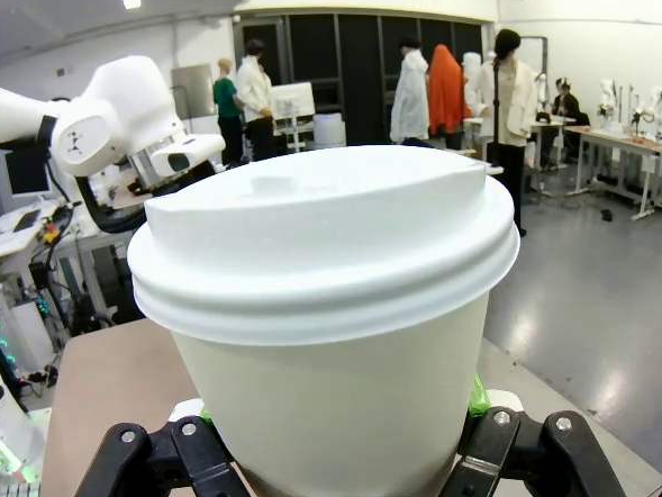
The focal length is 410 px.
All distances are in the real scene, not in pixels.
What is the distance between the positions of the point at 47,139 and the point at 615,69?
22.105 ft

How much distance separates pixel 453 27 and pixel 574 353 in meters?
6.414

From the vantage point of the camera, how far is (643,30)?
3.993 meters

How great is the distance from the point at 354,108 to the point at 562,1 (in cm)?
405.3

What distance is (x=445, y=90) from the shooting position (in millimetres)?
4293

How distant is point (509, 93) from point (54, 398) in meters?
3.031

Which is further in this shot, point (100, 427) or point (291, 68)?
point (291, 68)

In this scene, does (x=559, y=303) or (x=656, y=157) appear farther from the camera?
(x=656, y=157)

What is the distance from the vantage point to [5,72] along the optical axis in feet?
13.745

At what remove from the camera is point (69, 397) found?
638mm

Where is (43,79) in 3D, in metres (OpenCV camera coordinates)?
(-4.153, -2.471, 4.522)

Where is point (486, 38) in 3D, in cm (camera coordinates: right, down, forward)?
(294.4, -399.7, 671.4)

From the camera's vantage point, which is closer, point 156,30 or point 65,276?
point 65,276

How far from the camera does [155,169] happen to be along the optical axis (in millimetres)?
482

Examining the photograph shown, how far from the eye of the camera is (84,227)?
187.6cm

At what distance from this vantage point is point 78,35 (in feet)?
14.917

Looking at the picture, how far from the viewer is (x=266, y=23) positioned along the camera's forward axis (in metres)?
5.557

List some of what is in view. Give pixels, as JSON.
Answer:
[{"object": "cup", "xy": [331, 326]}]
